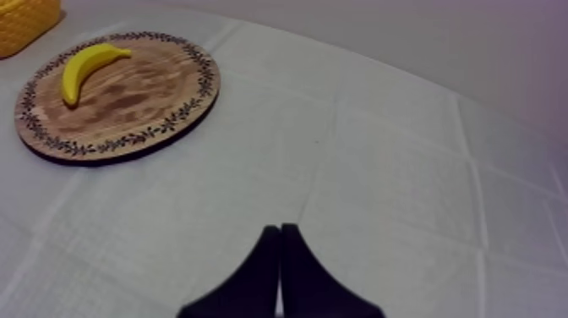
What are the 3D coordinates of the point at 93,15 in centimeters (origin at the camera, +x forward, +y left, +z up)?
(52.1, 39.9, 28.9)

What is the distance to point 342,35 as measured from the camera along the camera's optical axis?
590 millimetres

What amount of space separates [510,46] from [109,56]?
719 millimetres

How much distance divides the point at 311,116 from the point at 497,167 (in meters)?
0.314

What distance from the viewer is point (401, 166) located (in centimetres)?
40.7

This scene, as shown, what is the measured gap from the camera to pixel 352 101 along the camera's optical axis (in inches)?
18.89

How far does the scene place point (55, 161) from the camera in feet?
0.935

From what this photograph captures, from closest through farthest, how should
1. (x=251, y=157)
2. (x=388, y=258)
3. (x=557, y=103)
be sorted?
(x=388, y=258)
(x=251, y=157)
(x=557, y=103)

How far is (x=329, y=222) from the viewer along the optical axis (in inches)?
12.73

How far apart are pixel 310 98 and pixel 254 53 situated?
136 millimetres

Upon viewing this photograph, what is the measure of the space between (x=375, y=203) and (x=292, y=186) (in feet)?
0.313

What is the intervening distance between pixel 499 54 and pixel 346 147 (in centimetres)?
42.1

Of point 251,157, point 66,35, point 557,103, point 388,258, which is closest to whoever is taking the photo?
point 388,258

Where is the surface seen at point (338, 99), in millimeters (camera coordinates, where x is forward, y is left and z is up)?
(477, -66, 90)

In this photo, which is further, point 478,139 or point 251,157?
point 478,139

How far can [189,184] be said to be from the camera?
0.314 m

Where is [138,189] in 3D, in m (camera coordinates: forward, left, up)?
(0.296, 0.152, -0.028)

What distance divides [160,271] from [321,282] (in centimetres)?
21.7

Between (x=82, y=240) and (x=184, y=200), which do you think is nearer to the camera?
(x=82, y=240)

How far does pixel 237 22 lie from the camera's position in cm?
58.6

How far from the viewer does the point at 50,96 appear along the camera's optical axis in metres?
0.339

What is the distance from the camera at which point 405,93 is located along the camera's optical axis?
1.775 feet

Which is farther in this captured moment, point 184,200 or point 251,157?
point 251,157
